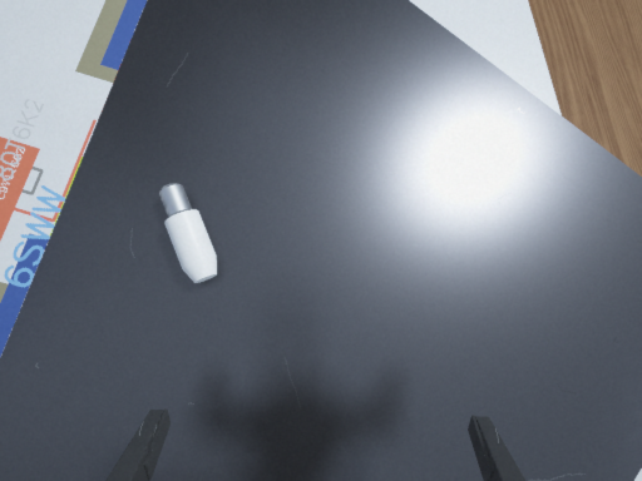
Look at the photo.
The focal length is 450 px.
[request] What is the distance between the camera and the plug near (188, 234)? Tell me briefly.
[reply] Estimated at 0.177 metres.
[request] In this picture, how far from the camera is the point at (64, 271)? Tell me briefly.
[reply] Looks like 0.186 metres.
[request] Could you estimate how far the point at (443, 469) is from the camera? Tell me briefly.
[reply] The depth is 0.183 metres.
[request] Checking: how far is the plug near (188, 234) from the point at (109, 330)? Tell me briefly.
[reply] Estimated: 0.052 metres.
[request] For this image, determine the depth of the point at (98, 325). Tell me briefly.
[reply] About 0.183 metres.
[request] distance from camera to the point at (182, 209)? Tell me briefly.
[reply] The depth is 0.181 metres.
